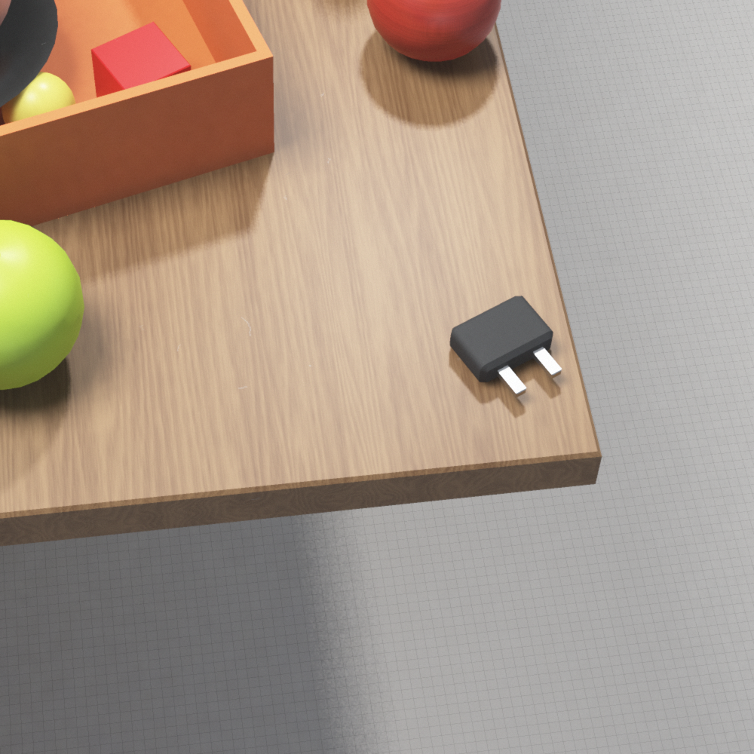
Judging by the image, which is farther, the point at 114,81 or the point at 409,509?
the point at 409,509

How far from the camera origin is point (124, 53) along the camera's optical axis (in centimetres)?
108.5

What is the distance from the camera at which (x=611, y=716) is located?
1883 mm

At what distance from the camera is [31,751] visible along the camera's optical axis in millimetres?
1844

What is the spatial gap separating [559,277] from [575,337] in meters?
0.082

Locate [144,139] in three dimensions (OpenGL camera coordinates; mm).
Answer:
(-122, 124, -1052)

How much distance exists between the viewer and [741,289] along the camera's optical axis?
7.151 feet

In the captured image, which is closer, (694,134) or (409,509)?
(409,509)

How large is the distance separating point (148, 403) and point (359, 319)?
0.119 meters

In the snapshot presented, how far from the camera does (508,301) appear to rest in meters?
1.031

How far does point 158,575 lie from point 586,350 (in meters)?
0.518

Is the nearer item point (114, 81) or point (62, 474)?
point (62, 474)

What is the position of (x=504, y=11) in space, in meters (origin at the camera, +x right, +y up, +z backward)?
(0.153, 0.439, -2.411)

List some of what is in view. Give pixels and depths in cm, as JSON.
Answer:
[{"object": "plug", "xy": [504, 343], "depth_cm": 101.5}]

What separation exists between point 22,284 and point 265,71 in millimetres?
186

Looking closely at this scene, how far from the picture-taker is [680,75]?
236.0 cm

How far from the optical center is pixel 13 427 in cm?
99.5

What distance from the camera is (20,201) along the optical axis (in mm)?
1050
